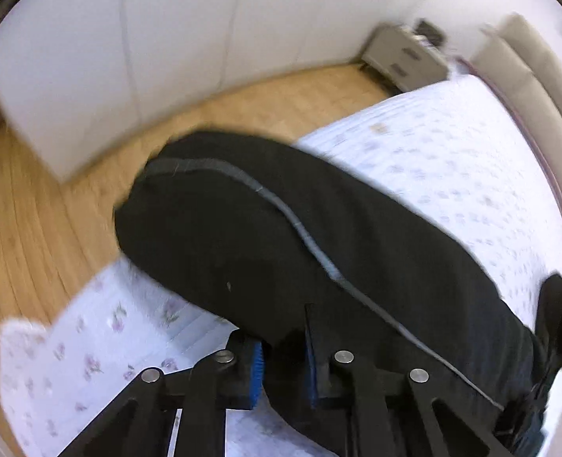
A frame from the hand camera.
- What depth does the camera see the point at <434, 294> at?
A: 62 centimeters
B: 134 centimeters
C: 13 centimeters
D: 29 centimeters
- C
- How far into the scene is the point at <414, 76>, counting from the camera?
A: 109 centimeters
B: 54 centimeters
- A
- Distance of the point at <245, 116> from the lens?
A: 196 centimeters
B: 135 centimeters
C: 94 centimeters
- C
- Compared with the point at <436, 131>, is the point at <132, 270> farther from the camera?
A: No
B: Yes
- A
- Could you estimate how far the point at <459, 361> is from the camera?
A: 11 centimeters
B: 5 centimeters
- A
